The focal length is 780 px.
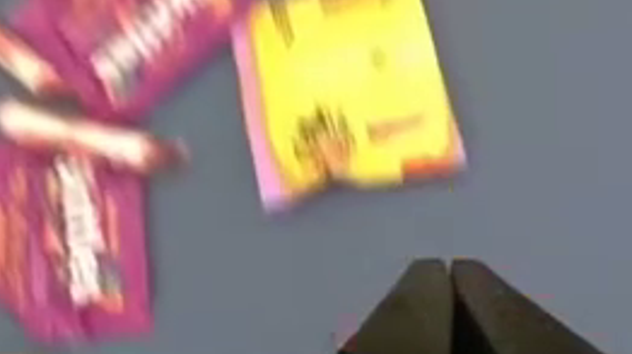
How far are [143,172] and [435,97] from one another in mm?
116

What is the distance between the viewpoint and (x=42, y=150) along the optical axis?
31.4 centimetres

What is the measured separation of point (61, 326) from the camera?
0.301m

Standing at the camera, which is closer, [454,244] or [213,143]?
[454,244]

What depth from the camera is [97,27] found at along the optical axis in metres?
0.324

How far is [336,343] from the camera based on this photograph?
0.938ft

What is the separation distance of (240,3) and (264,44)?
0.025 meters

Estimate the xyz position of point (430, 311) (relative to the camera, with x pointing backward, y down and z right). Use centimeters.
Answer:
(-8.5, 1.5, 1.3)

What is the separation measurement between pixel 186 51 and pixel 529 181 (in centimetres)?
14.4

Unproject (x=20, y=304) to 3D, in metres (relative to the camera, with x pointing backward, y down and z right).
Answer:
(-0.305, 0.048, -0.110)

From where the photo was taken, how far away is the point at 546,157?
0.943ft

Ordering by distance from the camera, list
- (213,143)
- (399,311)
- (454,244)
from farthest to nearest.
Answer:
(213,143), (454,244), (399,311)

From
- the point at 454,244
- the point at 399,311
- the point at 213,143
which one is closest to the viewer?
the point at 399,311

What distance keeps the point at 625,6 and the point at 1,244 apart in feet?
0.847

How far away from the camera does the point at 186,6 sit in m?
0.320

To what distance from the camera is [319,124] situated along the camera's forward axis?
29.1 cm

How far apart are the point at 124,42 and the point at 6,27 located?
52 mm

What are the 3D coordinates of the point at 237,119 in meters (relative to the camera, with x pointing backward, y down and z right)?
(-0.310, -0.023, -0.030)

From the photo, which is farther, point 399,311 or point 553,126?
point 553,126

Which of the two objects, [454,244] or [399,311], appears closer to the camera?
[399,311]

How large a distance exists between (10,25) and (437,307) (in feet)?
0.962

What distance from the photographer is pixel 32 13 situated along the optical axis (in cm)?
33.2

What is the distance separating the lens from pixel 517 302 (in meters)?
0.090
